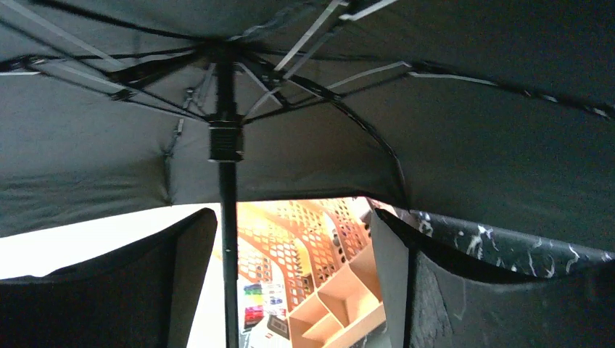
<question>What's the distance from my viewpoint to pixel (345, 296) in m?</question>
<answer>Estimated at 0.55 metres.</answer>
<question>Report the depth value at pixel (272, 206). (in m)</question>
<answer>Approximately 0.74 metres.</answer>
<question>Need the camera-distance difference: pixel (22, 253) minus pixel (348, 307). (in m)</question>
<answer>Pixel (22, 253) is 0.12 metres farther back.</answer>
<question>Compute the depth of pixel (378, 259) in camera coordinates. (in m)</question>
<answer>Its depth is about 0.13 metres.</answer>
